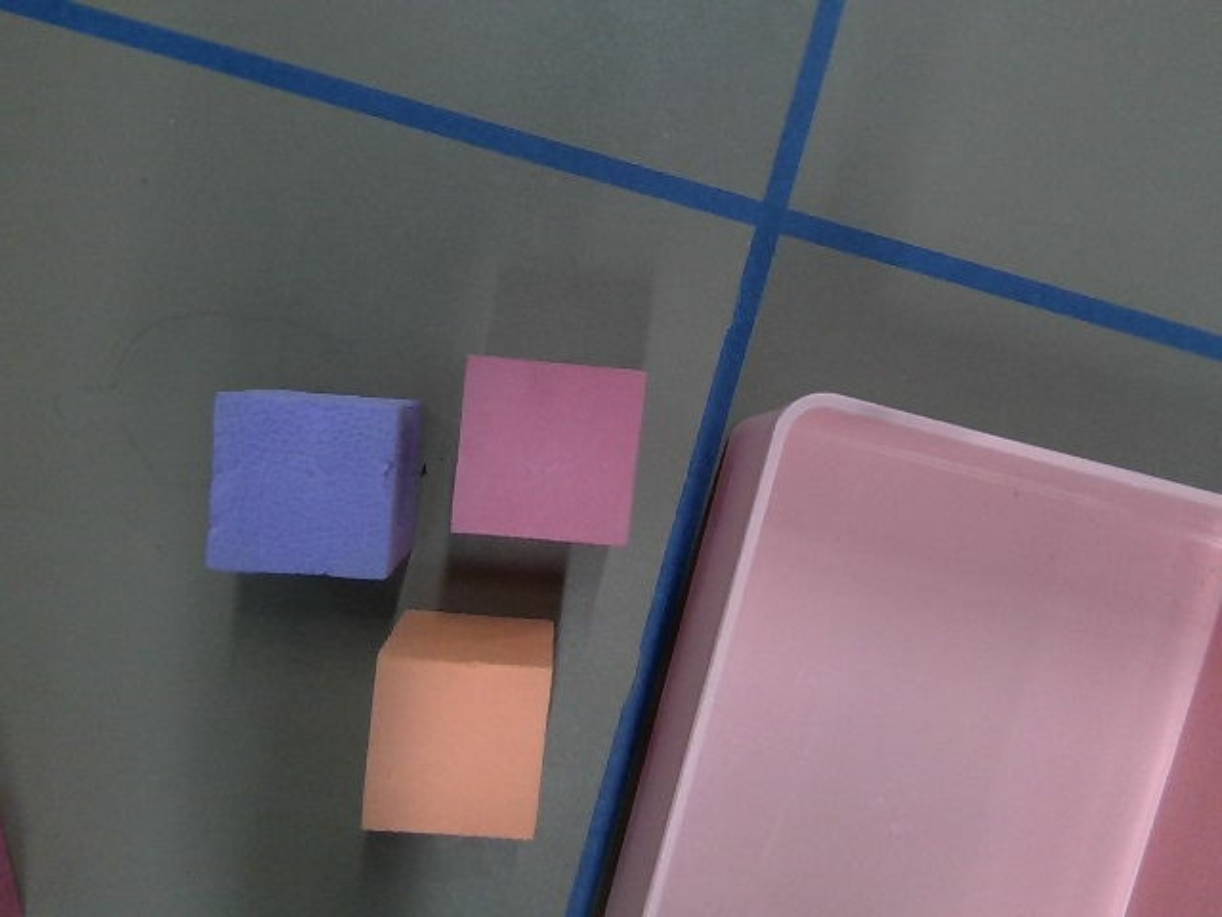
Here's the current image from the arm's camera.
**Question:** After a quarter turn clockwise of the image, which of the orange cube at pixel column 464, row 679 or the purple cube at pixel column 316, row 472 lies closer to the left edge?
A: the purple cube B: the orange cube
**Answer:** B

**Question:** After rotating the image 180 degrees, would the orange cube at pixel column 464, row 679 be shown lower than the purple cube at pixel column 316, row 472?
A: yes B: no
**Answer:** B

